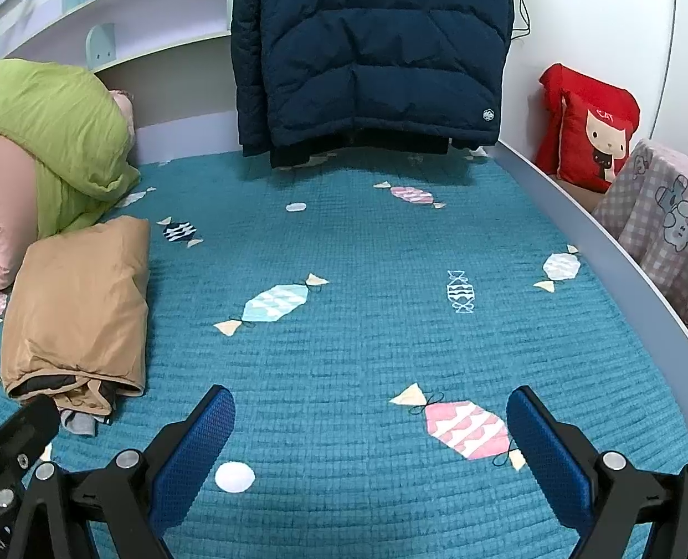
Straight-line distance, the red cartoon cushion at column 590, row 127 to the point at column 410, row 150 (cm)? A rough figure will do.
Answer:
62 centimetres
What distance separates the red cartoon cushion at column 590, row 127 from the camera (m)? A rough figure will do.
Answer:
0.79 metres
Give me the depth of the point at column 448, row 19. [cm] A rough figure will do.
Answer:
49 centimetres
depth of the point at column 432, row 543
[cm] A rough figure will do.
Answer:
24 centimetres
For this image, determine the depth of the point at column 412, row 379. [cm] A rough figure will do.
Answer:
38 centimetres
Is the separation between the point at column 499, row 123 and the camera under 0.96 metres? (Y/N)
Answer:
Y
